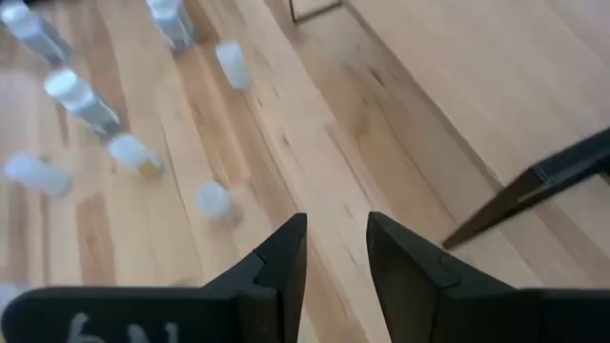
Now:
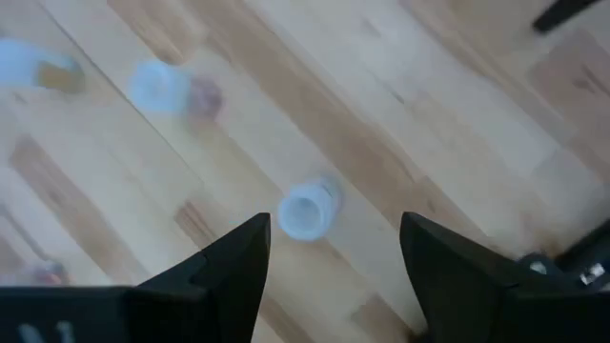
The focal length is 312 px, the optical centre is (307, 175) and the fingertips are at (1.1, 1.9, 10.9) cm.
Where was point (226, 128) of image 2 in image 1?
[235, 238]
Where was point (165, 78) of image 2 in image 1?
[219, 196]
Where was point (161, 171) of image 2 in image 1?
[178, 250]
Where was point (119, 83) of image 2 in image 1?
[182, 186]
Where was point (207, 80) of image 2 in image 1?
[239, 205]
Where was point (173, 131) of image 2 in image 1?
[201, 228]
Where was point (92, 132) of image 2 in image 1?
[146, 209]
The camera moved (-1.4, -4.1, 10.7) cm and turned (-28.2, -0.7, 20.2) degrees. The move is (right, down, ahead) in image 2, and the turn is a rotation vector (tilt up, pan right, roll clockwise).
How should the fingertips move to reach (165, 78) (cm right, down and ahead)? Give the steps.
Same point in image 1: (219, 196)
Lens distortion: small
With the camera's turn undone = (219, 196) rotated by (28.2, 0.7, -20.2) degrees = (202, 70)
Disparity in x = 202 - 165 = 37 px
Pixels from centre = 202 - 307 = -105 px
Depth = (focal length * move right - pixels from centre * move ahead) / disparity = (312 * (-1.4) - (-105) * 10.7) / 37 = (-436.8 - (-1123.5)) / 37 = 686.7 / 37 = 18.6 cm
Right of the camera = (x - centre x) * depth / focal length = (165 - 307) * 18.6 / 312 = -8.5 cm
Down from the camera = (y - centre y) * depth / focal length = (78 - 175) * 18.6 / 312 = -5.8 cm
Offset = (right, down, depth) - fingertips = (-8.5, -5.8, 18.6) - (1.1, 1.9, 10.9) = (-9.6, -7.7, 7.7) cm
Between the fingers? no
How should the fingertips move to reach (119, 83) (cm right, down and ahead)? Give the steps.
Same point in image 1: (182, 186)
Lens distortion: small
With the camera's turn undone = (182, 186) rotated by (28.2, 0.7, -20.2) degrees = (161, 74)
Disparity in x = 161 - 119 = 42 px
Pixels from centre = 161 - 307 = -146 px
Depth = (focal length * move right - pixels from centre * move ahead) / disparity = (312 * (-1.4) - (-146) * 10.7) / 42 = (-436.8 - (-1562.2)) / 42 = 1125.4 / 42 = 26.8 cm
Right of the camera ≈ -16.4 cm
Down from the camera ≈ -8.0 cm
Offset = (right, down, depth) - fingertips = (-16.4, -8.0, 26.8) - (1.1, 1.9, 10.9) = (-17.5, -9.9, 15.9) cm
Between the fingers? no
